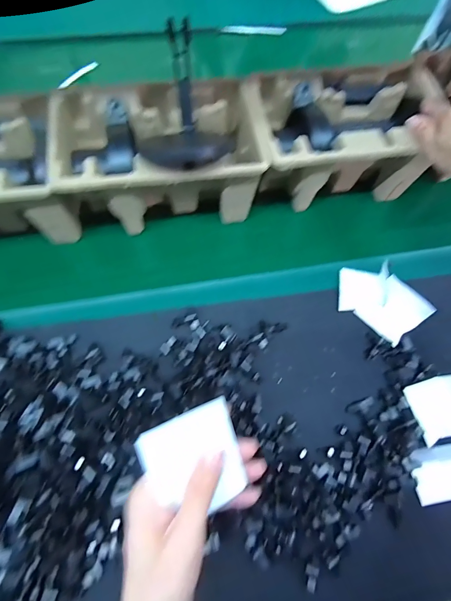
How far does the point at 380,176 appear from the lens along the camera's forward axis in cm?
45.8

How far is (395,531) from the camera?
0.978 feet

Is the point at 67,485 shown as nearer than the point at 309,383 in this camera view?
Yes

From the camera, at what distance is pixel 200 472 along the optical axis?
0.692 feet

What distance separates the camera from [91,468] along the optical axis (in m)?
0.284

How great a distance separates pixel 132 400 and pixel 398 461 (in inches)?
10.67

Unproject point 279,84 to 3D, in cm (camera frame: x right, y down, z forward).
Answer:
(6.5, -26.1, 38.5)

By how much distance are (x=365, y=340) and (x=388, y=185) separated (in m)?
0.219

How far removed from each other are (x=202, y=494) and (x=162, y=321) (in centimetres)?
23.7

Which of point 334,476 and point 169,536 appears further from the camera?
point 334,476

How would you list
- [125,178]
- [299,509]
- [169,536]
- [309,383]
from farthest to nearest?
1. [309,383]
2. [125,178]
3. [299,509]
4. [169,536]

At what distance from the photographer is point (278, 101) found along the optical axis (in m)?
0.397

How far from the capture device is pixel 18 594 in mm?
262

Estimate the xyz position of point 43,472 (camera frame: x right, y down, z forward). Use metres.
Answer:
(-0.151, 0.143, 0.265)

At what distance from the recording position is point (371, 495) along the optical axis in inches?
12.01

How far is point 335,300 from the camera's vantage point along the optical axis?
38.3 centimetres

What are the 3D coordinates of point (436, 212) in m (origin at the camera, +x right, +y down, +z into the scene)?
(0.337, -0.141, 0.510)

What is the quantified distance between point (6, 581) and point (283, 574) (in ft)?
0.766

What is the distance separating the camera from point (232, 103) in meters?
0.389

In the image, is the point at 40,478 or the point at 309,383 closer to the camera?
the point at 40,478

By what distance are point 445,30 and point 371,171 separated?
0.270m

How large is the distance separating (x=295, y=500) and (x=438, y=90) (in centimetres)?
48.6

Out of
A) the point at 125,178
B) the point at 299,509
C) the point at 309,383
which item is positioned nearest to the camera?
the point at 299,509
